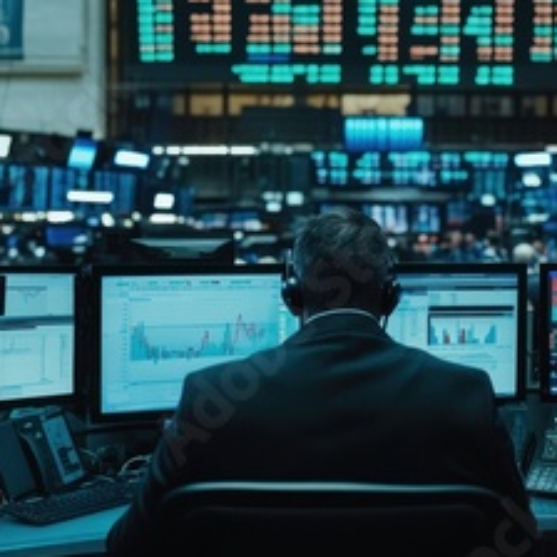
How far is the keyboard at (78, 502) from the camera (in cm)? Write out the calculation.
Endpoints: (12, 518), (136, 485)
Real size ~ 28.5 cm
Size in the image = sqrt((136 - 12)**2 + (518 - 485)**2) = 128 px
Focal length ~ 1070 px
Depth = focal length * real size / size in the image = 1070 * 28.5 / 128 = 238.2 cm
